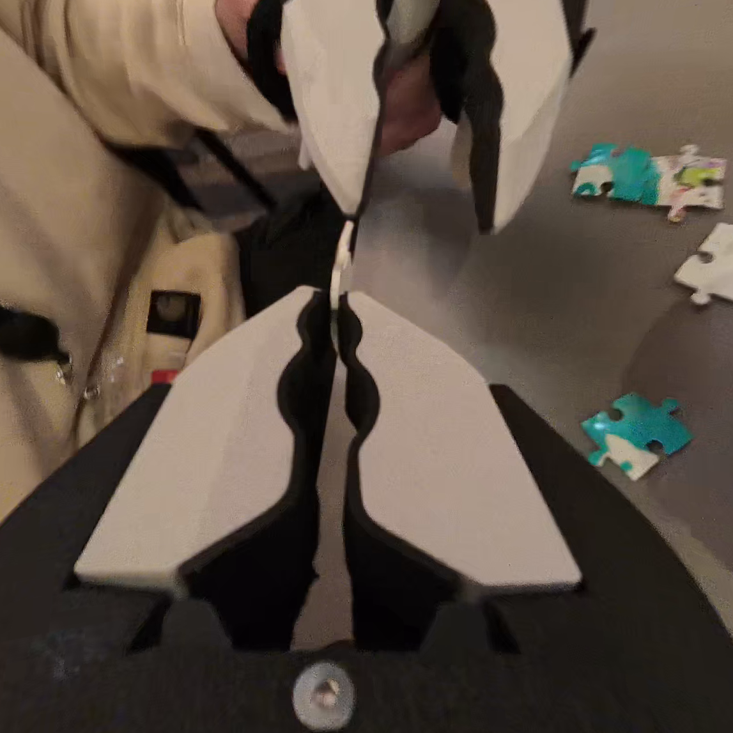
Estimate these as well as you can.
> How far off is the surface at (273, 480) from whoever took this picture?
7.6 cm
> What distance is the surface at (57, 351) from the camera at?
28.5 cm
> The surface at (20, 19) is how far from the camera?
28.1 cm
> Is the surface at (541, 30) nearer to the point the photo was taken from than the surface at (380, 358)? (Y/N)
N
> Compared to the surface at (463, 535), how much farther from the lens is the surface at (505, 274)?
18.4 cm
